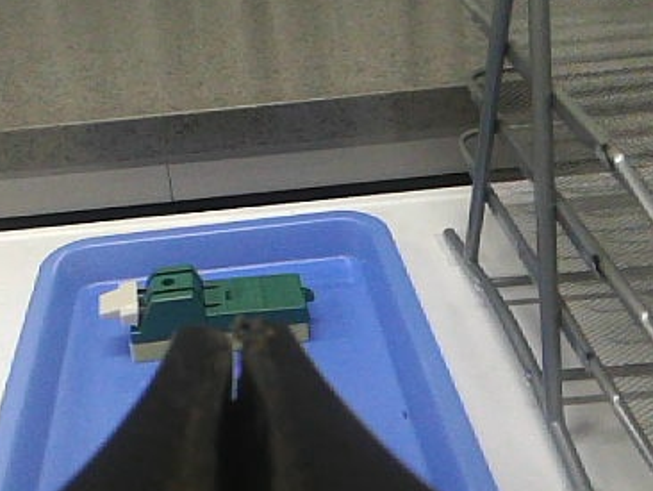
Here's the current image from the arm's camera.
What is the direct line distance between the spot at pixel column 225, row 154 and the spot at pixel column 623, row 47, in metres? 0.317 metres.
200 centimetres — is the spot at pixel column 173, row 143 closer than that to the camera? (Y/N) Y.
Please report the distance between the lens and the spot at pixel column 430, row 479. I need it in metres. 0.491 metres.
